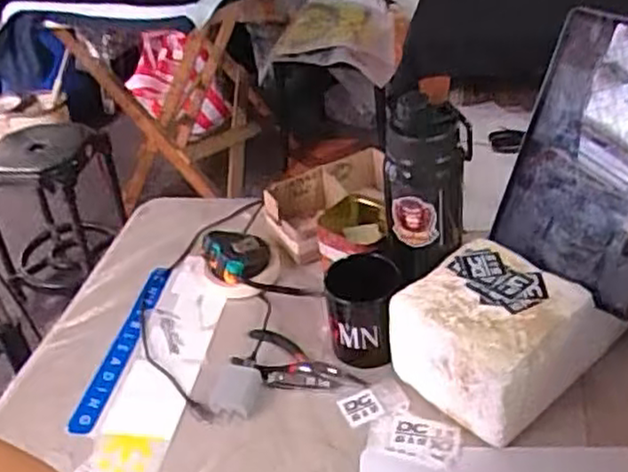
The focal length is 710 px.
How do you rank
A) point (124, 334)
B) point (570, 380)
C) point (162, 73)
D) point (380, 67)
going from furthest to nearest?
point (162, 73)
point (380, 67)
point (124, 334)
point (570, 380)

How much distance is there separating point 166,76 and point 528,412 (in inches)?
94.43

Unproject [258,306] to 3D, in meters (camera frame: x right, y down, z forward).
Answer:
(-0.067, 0.086, 0.862)

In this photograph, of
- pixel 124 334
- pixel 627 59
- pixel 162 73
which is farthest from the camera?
pixel 162 73

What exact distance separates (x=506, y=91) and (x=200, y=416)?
36.50 inches

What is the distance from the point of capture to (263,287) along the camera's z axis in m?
0.875

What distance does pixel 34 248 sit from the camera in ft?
7.252

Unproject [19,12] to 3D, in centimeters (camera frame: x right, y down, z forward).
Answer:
(-72.6, -54.9, 174.6)

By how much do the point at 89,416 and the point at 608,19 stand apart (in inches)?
25.60

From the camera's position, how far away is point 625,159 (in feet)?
2.165

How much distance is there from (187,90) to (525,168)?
7.288 feet

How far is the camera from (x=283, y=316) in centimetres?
83.4

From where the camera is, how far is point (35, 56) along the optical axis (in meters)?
1.722

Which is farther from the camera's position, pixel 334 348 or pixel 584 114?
pixel 334 348

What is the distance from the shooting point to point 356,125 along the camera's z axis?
2.945 meters

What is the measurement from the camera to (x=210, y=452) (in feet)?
2.246

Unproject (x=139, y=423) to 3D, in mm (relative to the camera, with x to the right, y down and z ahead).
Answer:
(-181, 195, 732)

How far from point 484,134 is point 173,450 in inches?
30.11

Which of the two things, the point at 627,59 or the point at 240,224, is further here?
the point at 240,224

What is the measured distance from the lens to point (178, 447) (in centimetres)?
69.8

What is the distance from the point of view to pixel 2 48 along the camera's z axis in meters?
1.770

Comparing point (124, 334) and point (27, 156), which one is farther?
point (27, 156)

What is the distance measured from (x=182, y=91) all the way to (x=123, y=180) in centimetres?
63.6
